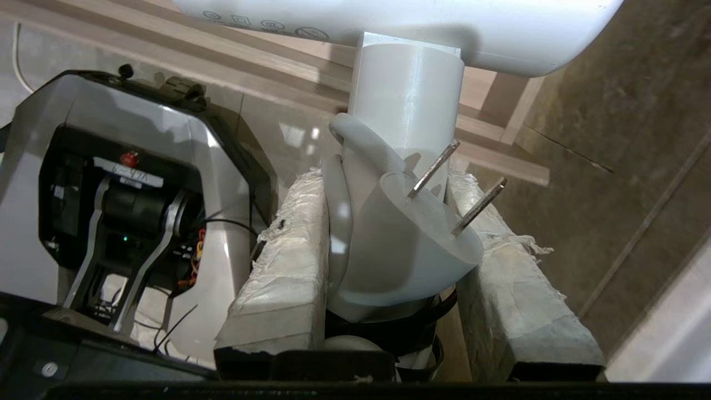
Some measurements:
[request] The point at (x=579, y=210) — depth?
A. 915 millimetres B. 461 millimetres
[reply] B. 461 millimetres
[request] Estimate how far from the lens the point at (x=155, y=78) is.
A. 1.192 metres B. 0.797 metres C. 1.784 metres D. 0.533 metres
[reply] B. 0.797 metres
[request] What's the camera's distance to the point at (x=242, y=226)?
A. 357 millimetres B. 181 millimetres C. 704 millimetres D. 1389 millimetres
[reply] C. 704 millimetres
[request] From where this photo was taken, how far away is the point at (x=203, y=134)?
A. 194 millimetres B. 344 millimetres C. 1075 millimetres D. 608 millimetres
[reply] D. 608 millimetres
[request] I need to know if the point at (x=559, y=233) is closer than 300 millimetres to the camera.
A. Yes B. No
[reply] B. No
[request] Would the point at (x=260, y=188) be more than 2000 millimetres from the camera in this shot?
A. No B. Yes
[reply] A. No
